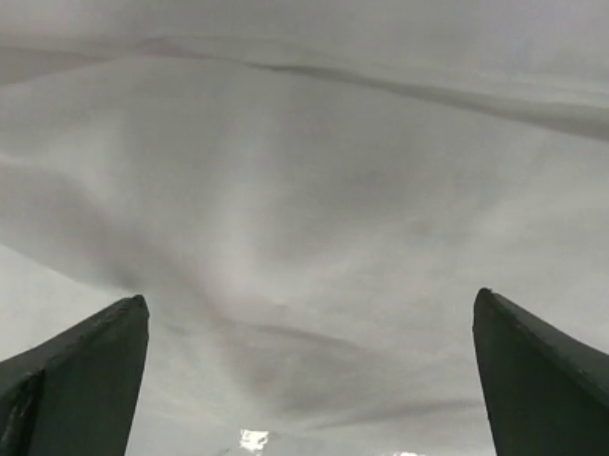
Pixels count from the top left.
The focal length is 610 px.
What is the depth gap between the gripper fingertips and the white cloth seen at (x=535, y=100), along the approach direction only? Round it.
4 centimetres
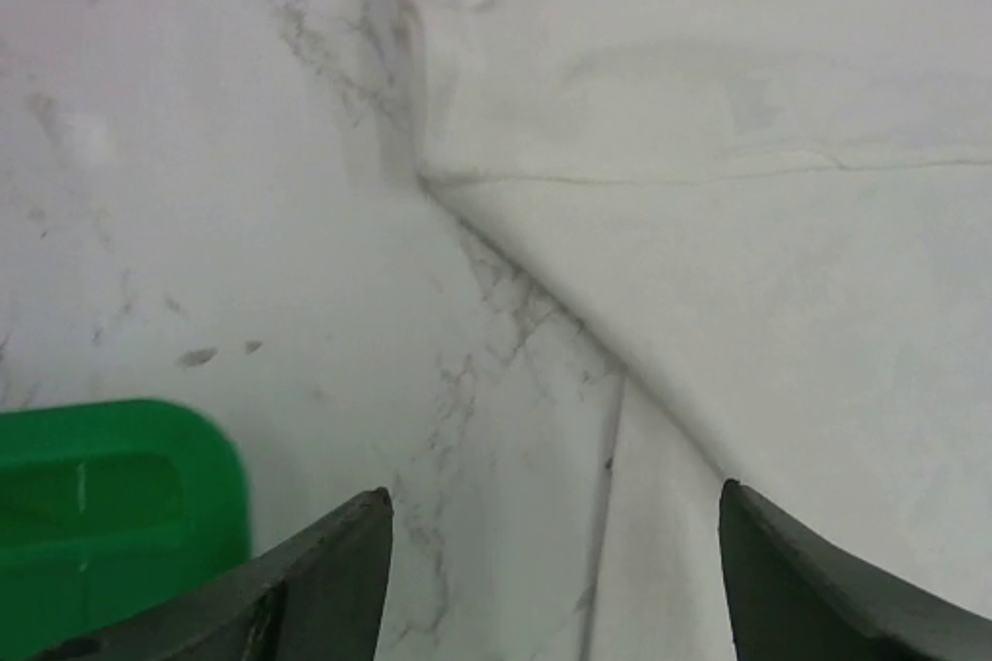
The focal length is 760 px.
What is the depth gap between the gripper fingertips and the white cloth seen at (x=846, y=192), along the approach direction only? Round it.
16 centimetres
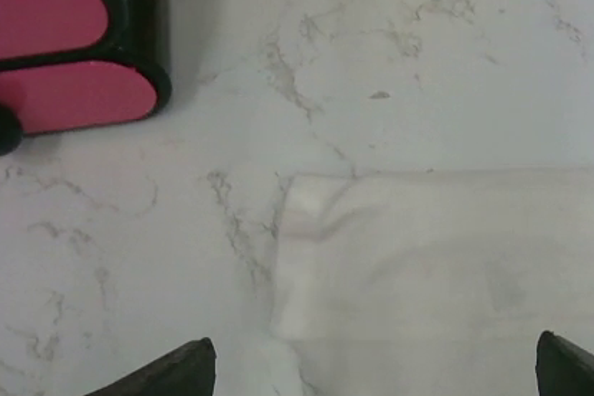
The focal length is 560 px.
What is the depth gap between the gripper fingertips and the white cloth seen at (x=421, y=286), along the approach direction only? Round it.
12 centimetres
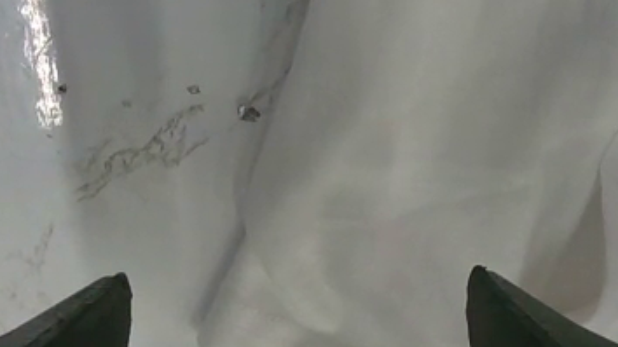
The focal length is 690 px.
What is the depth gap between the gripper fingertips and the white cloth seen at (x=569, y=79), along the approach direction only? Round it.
6 centimetres
